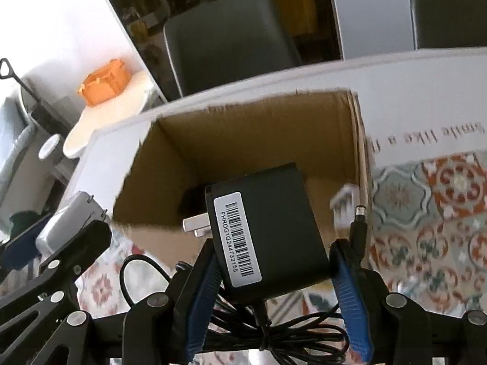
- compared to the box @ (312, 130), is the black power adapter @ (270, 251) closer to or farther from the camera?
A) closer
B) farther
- A
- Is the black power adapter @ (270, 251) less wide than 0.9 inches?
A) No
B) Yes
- A
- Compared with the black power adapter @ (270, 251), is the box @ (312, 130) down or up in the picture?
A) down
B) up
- B
